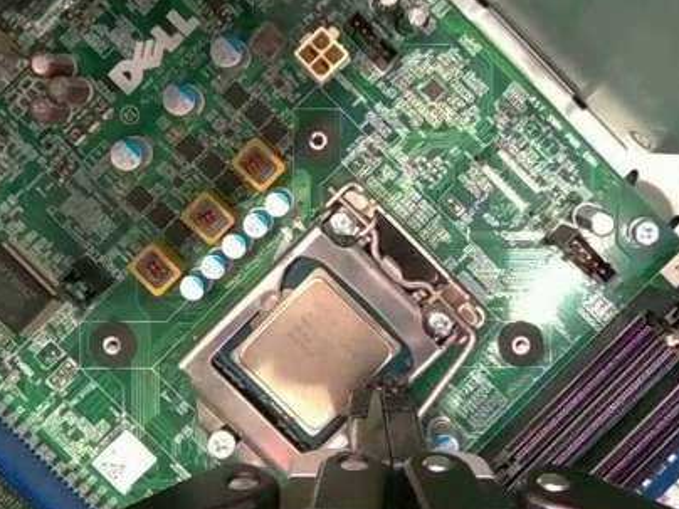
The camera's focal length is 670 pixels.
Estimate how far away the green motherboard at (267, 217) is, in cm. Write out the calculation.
True span ≈ 16.0 cm
Endpoints: (35, 450), (467, 19)
Apparent span = √((467 - 35)² + (450 - 19)²) = 610 px
Depth = focal length × true span / apparent span = 670 × 16.0 / 610 = 17.6 cm
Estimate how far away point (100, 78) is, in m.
0.172
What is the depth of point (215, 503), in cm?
9.2
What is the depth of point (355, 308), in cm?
16.9
